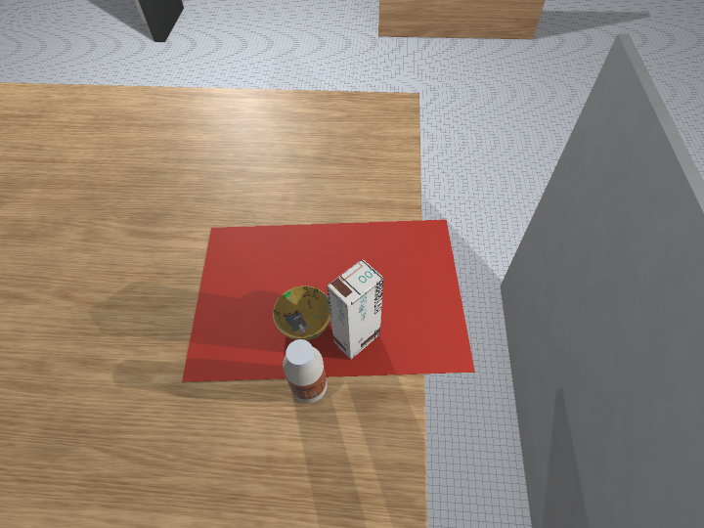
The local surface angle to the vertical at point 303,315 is 90 deg.
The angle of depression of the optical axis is 55 deg.
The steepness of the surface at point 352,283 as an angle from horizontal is 0 deg.
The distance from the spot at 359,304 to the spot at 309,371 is 0.094 m.
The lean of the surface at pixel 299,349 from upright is 90 deg.
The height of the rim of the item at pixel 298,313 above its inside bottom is 0.032 m.
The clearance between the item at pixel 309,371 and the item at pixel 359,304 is 0.040 m.
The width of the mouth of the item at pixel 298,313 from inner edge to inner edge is 0.078 m.
